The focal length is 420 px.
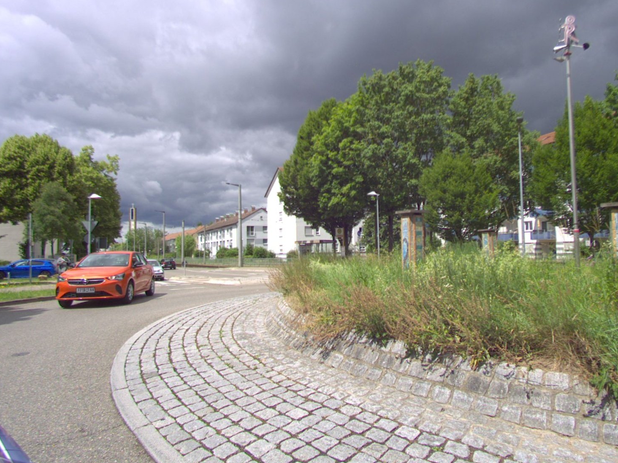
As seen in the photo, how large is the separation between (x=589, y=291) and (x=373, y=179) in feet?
89.7

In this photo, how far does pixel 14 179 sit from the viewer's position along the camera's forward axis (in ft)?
135

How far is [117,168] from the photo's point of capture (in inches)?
2488

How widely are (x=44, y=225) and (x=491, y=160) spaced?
122 ft

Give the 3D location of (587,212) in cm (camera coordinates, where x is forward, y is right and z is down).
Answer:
(2001, 1366, -89)

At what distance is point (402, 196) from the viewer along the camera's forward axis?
3096 cm

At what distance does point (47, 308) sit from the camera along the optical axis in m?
9.96

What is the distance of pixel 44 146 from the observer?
142 feet

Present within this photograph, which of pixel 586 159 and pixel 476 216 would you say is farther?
pixel 476 216

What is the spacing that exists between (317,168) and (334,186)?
6.05 feet

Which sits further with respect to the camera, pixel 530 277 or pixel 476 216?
pixel 476 216

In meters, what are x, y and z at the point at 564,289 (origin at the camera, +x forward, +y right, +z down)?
(4.43, 2.76, 0.61)

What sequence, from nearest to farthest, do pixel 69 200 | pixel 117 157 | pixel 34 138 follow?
pixel 69 200, pixel 34 138, pixel 117 157

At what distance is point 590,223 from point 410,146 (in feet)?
36.2

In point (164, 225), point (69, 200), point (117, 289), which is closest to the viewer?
point (117, 289)

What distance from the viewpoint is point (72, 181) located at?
43.8 metres

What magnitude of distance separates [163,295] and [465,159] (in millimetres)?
17457

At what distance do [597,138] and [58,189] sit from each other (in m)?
42.0

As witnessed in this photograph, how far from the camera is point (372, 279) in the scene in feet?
21.4

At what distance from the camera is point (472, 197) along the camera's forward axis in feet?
71.9

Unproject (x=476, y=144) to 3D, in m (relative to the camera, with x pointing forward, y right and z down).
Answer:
(26.26, 10.71, -5.42)

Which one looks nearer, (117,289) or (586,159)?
(117,289)

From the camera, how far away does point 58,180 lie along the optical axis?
140 ft
